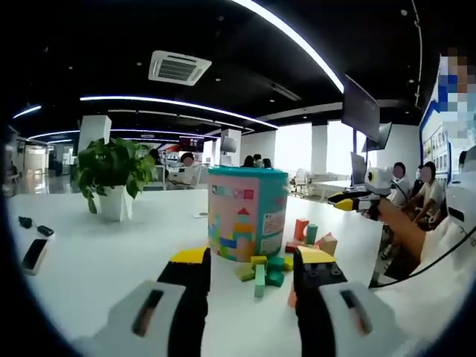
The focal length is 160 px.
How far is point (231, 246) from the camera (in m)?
0.316
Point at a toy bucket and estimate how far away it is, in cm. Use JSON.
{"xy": [247, 197], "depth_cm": 30.0}
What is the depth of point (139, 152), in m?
0.498
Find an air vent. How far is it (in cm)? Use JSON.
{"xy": [171, 67], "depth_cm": 178.7}
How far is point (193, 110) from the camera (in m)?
4.814
